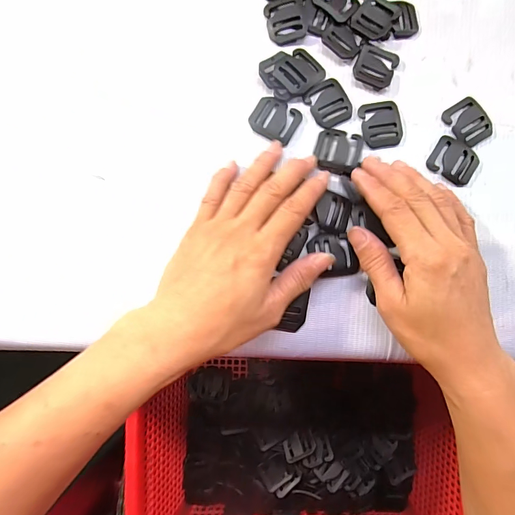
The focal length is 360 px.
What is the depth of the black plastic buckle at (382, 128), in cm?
27.7
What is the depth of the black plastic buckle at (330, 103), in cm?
27.6
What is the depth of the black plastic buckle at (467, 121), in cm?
27.9
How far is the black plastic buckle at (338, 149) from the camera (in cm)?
27.1
